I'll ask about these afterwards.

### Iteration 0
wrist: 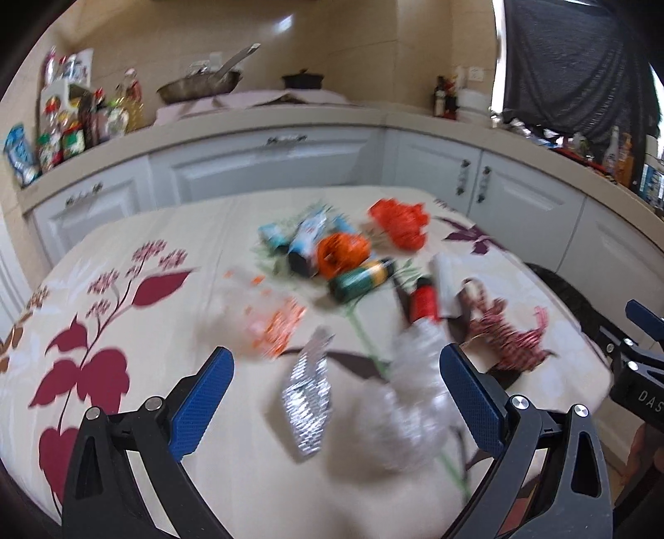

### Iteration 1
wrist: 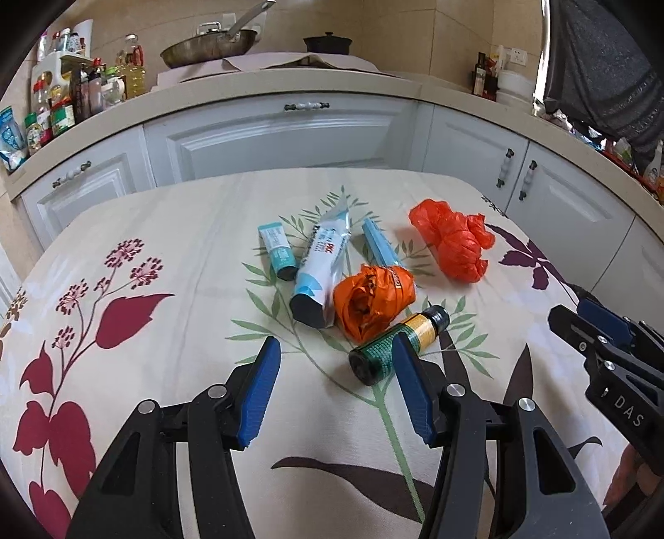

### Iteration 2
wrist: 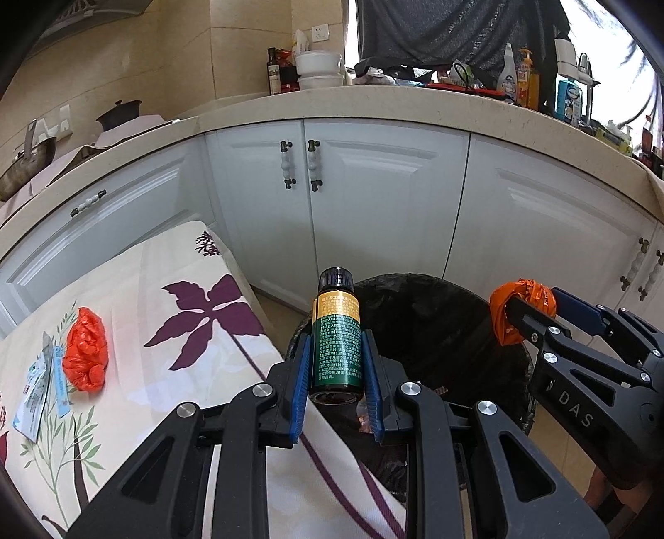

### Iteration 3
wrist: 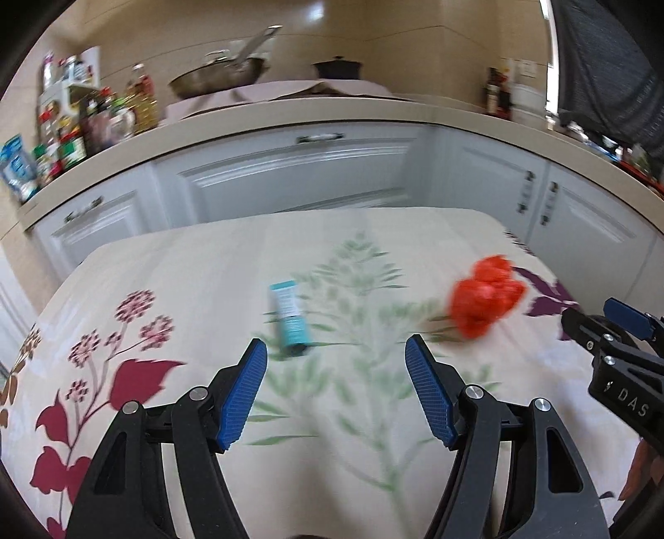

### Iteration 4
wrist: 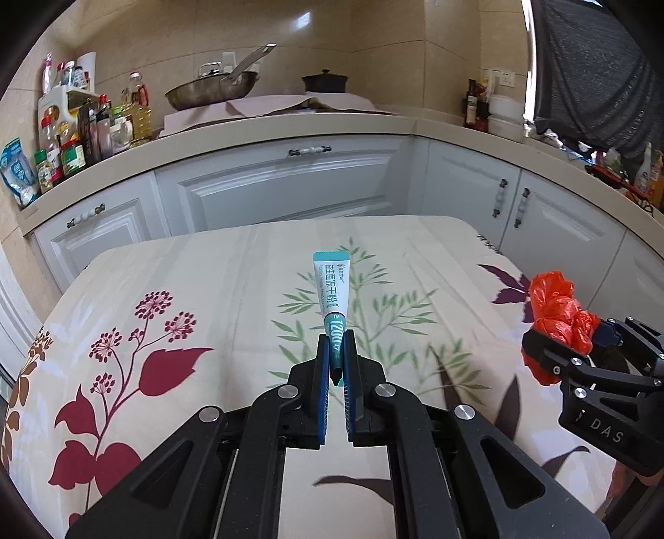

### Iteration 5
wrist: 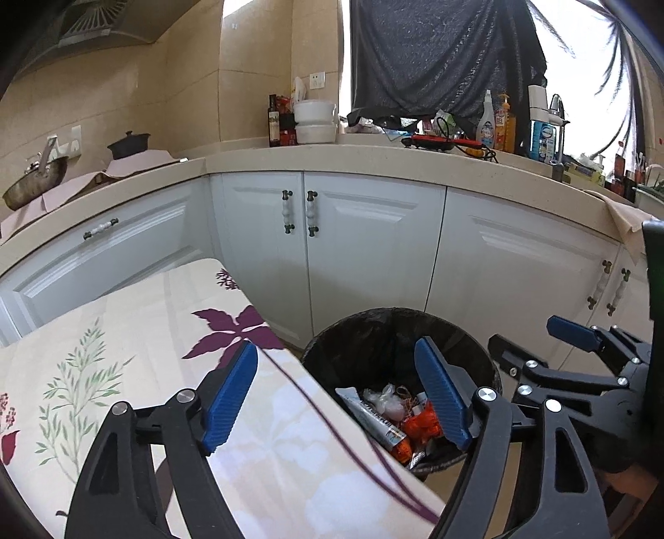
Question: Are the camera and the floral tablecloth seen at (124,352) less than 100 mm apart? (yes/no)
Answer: No.

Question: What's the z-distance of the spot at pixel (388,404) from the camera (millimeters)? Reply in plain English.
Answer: Along the camera's viewing axis, the spot at pixel (388,404) is 367 mm out.

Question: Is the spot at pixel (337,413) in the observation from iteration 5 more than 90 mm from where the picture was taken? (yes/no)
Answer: Yes.

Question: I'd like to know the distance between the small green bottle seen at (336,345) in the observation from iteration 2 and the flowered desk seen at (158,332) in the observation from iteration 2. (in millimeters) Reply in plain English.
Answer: The distance separating the small green bottle seen at (336,345) in the observation from iteration 2 and the flowered desk seen at (158,332) in the observation from iteration 2 is roughly 180 mm.

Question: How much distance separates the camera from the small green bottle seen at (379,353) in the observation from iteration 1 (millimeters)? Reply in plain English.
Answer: The camera is separated from the small green bottle seen at (379,353) in the observation from iteration 1 by 129 mm.

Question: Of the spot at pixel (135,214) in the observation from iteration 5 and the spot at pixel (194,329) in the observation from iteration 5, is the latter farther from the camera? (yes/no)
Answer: No.

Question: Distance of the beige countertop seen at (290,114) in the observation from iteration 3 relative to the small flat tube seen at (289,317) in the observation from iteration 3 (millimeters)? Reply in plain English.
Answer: distance from the small flat tube seen at (289,317) in the observation from iteration 3 to the beige countertop seen at (290,114) in the observation from iteration 3 is roughly 490 mm

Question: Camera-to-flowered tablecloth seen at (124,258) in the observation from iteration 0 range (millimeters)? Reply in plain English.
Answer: Relative to the camera, the flowered tablecloth seen at (124,258) in the observation from iteration 0 sits at a depth of 273 mm.

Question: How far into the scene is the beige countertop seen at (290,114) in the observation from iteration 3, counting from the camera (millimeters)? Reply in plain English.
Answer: The depth at the beige countertop seen at (290,114) in the observation from iteration 3 is 474 mm.

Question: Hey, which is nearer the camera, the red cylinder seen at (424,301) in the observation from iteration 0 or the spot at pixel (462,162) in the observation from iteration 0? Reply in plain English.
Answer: Checking the red cylinder seen at (424,301) in the observation from iteration 0 against the spot at pixel (462,162) in the observation from iteration 0, the one with less depth is the red cylinder seen at (424,301) in the observation from iteration 0.

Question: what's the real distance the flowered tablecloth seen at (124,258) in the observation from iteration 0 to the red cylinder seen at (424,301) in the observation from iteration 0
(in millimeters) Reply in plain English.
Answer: In the real scene, the flowered tablecloth seen at (124,258) in the observation from iteration 0 and the red cylinder seen at (424,301) in the observation from iteration 0 are separated by 385 mm, point to point.

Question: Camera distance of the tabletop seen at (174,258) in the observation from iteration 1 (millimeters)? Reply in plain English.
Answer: The image puts the tabletop seen at (174,258) in the observation from iteration 1 at a depth of 209 mm.

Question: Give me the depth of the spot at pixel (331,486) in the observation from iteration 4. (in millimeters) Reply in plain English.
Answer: In camera coordinates, the spot at pixel (331,486) in the observation from iteration 4 has a depth of 125 mm.

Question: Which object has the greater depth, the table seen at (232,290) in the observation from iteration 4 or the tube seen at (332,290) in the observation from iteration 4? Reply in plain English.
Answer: Between the table seen at (232,290) in the observation from iteration 4 and the tube seen at (332,290) in the observation from iteration 4, the more distant from the lens is the table.

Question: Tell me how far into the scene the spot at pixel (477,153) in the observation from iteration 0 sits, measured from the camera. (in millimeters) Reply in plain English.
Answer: The spot at pixel (477,153) in the observation from iteration 0 is at a depth of 602 mm.

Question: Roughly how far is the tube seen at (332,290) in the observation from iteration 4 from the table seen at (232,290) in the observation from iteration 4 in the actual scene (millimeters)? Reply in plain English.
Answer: The tube seen at (332,290) in the observation from iteration 4 and the table seen at (232,290) in the observation from iteration 4 sit about 184 mm from each other.

